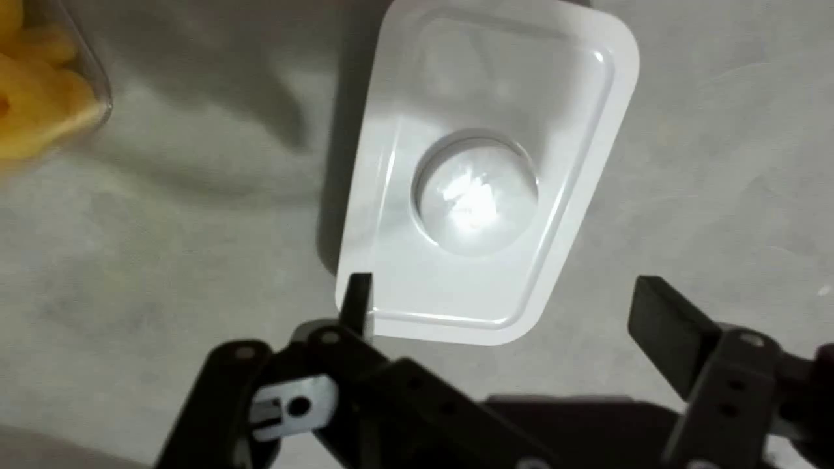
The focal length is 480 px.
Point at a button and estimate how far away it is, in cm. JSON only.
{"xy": [478, 198], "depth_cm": 20.1}
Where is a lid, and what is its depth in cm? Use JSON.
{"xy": [450, 287], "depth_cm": 23.2}
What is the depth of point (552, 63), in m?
0.18
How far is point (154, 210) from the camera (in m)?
0.23
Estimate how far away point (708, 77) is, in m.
0.23
